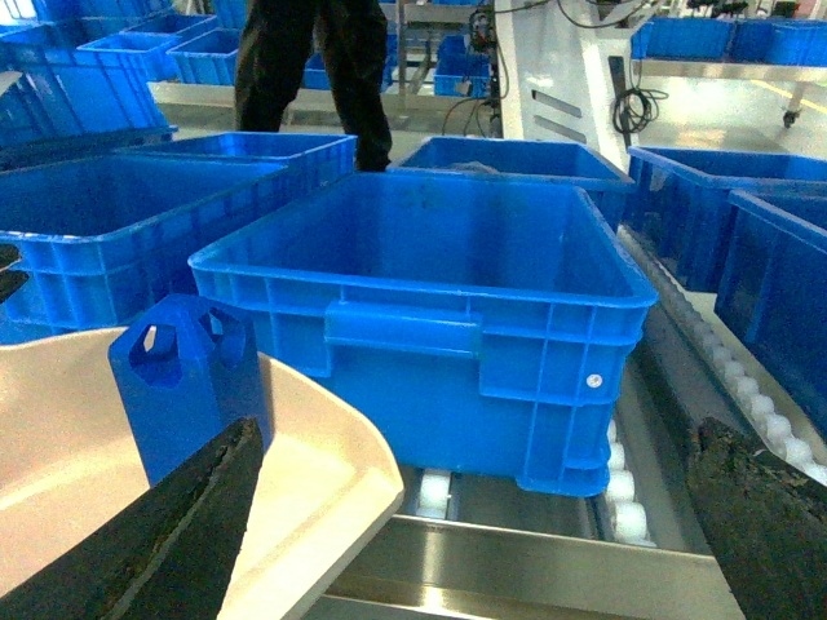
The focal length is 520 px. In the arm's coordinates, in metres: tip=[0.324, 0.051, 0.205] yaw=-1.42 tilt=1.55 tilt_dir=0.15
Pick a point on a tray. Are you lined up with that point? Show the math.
Tray: pixel (299, 505)
Spot straight below the gripper: below the image
Error right in the image ~ -0.064 m
Error up in the image ~ 0.084 m
Image right, in the arm's axes = (cos(yaw), sin(yaw)) = (cos(-1.42), sin(-1.42)) = (0.150, -0.989)
Image up, in the arm's axes = (-sin(yaw), cos(yaw)) = (0.989, 0.150)
Move = error right * image right + error up * image up = -0.064 * (0.150, -0.989) + 0.084 * (0.989, 0.150) = (0.073, 0.076) m
Goal = tip + move = (0.324, 0.051) + (0.073, 0.076) = (0.397, 0.127) m
Length of the move = sqrt(0.073**2 + 0.076**2) = 0.105 m
Lined up (within 0.02 m)? 0.105 >= 0.02, so no
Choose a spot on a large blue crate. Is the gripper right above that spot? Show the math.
Large blue crate: pixel (427, 311)
Spot straight below the gripper: below the image
Error right in the image ~ -0.007 m
Error up in the image ~ 0.214 m
Image right, in the arm's axes = (cos(yaw), sin(yaw)) = (cos(-1.42), sin(-1.42)) = (0.150, -0.989)
Image up, in the arm's axes = (-sin(yaw), cos(yaw)) = (0.989, 0.150)
Move = error right * image right + error up * image up = -0.007 * (0.150, -0.989) + 0.214 * (0.989, 0.150) = (0.211, 0.039) m
Goal = tip + move = (0.324, 0.051) + (0.211, 0.039) = (0.535, 0.090) m
Length of the move = sqrt(0.211**2 + 0.039**2) = 0.215 m
Lined up (within 0.02 m)? 0.215 >= 0.02, so no
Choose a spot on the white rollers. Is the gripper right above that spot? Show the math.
White rollers: pixel (620, 518)
Spot straight below the gripper: below the image
Error right in the image ~ 0.139 m
Error up in the image ~ 0.177 m
Image right, in the arm's axes = (cos(yaw), sin(yaw)) = (cos(-1.42), sin(-1.42)) = (0.150, -0.989)
Image up, in the arm's axes = (-sin(yaw), cos(yaw)) = (0.989, 0.150)
Move = error right * image right + error up * image up = 0.139 * (0.150, -0.989) + 0.177 * (0.989, 0.150) = (0.196, -0.111) m
Goal = tip + move = (0.324, 0.051) + (0.196, -0.111) = (0.520, -0.060) m
Length of the move = sqrt(0.196**2 + (-0.111)**2) = 0.225 m
Lined up (within 0.02 m)? 0.225 >= 0.02, so no
